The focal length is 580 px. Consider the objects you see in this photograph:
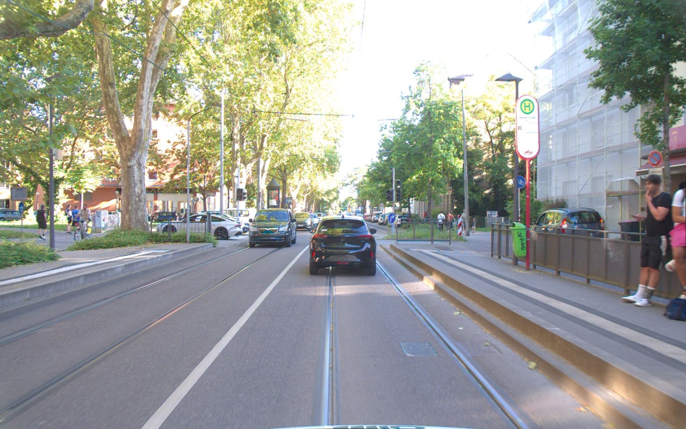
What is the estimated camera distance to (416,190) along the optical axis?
51867 millimetres

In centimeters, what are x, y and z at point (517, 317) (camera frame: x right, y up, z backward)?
(211, -127, -720)

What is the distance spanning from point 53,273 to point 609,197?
2624 cm

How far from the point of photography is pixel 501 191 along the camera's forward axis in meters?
61.7

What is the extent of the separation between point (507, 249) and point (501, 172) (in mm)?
40694

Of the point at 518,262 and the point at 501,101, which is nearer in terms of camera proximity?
the point at 518,262

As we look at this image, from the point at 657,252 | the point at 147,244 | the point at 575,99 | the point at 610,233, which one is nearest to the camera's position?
the point at 657,252

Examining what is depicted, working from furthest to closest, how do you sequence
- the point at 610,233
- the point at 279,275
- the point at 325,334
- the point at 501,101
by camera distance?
the point at 501,101 → the point at 279,275 → the point at 610,233 → the point at 325,334

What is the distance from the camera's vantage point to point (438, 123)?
49096mm

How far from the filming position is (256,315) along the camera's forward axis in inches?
337

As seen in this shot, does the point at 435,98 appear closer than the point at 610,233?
No

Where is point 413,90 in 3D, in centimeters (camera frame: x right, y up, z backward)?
(560, 994, -5016)

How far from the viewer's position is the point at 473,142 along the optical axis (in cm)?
6238

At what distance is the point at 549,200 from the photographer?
110ft

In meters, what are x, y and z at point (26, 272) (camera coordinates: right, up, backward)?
(-6.56, -1.19, -11.77)

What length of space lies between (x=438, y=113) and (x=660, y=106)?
3213cm

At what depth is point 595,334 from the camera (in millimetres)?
5698

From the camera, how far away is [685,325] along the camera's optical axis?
6358 mm

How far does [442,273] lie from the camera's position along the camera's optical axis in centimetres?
1213

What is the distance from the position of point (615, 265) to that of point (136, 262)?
10.6m

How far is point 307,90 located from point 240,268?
36.5 m

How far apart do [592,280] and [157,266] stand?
1049 cm

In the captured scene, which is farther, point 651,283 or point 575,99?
point 575,99
